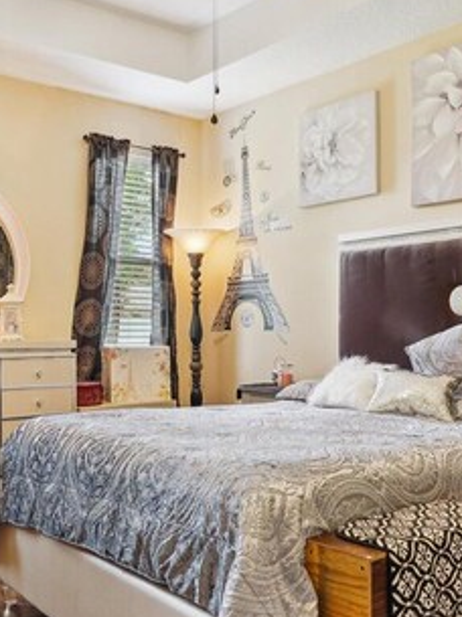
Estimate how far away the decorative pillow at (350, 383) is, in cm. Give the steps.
Endpoints: (307, 401), (393, 365)
True span ≈ 43.4 cm
Apparent span = √((393 - 307)² + (401 - 365)²) = 93 px
Focal length ≈ 720 px
Depth = focal length · true span / apparent span = 720 · 43.4 / 93 = 336.0 cm
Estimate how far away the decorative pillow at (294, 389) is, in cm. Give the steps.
Endpoints: (275, 400), (317, 381)
True span ≈ 24.2 cm
Apparent span = √((317 - 275)² + (400 - 381)²) = 46 px
Depth = focal length · true span / apparent span = 720 · 24.2 / 46 = 378.8 cm
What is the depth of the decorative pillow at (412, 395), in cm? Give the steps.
Endpoints: (367, 406), (455, 416)
True span ≈ 36.8 cm
Apparent span = √((455 - 367)² + (416 - 406)²) = 89 px
Depth = focal length · true span / apparent span = 720 · 36.8 / 89 = 297.7 cm
